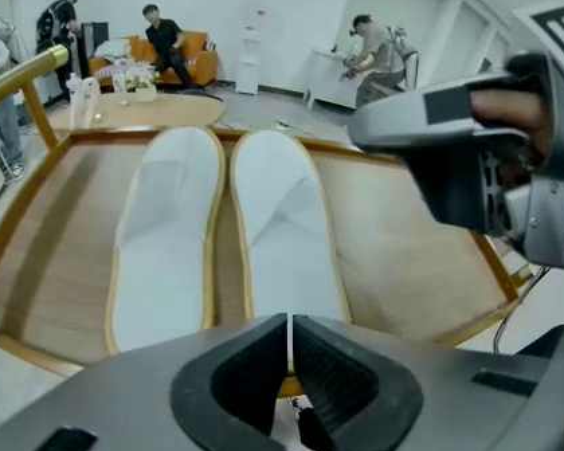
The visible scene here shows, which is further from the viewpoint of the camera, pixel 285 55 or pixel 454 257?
pixel 285 55

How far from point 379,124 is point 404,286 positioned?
6.20 inches

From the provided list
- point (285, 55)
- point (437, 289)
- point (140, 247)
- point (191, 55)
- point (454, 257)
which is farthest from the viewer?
point (285, 55)

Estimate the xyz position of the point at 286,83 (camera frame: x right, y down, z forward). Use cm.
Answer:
(6.0, -209.0, 261.1)

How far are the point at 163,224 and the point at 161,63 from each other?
105.97 inches

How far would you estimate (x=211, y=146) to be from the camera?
0.725 feet

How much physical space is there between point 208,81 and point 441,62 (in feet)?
11.926

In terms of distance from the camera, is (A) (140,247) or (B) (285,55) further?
(B) (285,55)

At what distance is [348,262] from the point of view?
19.0 centimetres

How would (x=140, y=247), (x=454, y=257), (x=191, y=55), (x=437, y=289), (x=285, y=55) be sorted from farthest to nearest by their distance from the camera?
1. (x=285, y=55)
2. (x=191, y=55)
3. (x=454, y=257)
4. (x=437, y=289)
5. (x=140, y=247)

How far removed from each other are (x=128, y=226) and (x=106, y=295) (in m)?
0.065

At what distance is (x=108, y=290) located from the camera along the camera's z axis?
0.138m

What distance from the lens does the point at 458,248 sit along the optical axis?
8.68 inches

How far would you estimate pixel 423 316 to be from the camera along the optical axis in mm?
164

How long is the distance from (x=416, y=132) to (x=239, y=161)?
18.2 centimetres

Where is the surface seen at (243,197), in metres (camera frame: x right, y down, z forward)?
(-0.039, -0.028, 0.201)

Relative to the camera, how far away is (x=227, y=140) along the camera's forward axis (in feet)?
0.866

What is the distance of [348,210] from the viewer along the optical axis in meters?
0.231

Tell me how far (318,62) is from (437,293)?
2.828 m

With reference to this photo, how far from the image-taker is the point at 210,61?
2.117 meters

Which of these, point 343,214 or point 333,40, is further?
point 333,40

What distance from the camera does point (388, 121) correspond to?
102 mm

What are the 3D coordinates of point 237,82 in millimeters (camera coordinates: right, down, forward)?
(-614, -1913, 2339)
